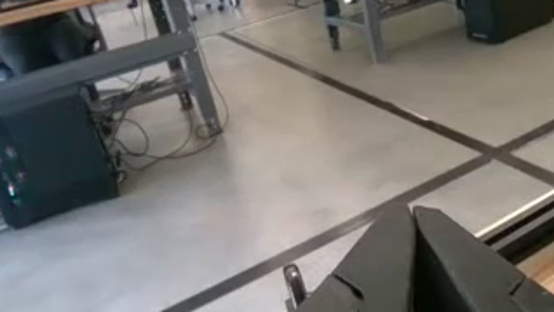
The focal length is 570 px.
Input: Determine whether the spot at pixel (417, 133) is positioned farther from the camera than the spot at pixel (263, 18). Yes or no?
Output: no
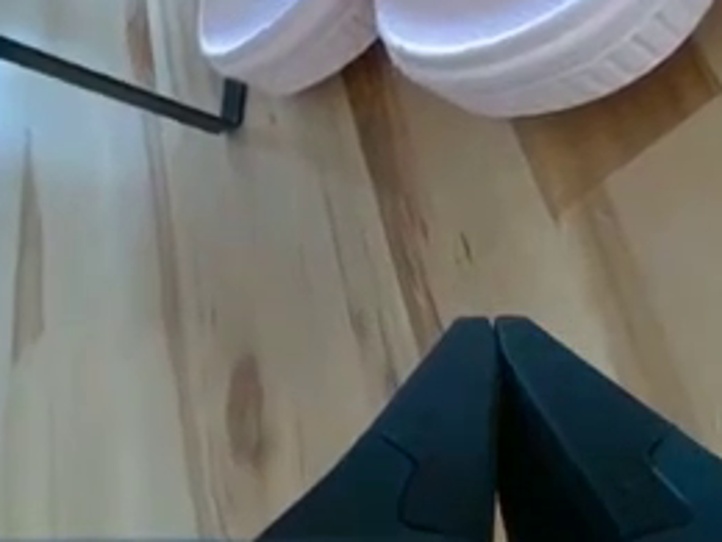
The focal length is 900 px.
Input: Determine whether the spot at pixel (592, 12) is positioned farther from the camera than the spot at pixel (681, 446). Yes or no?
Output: yes
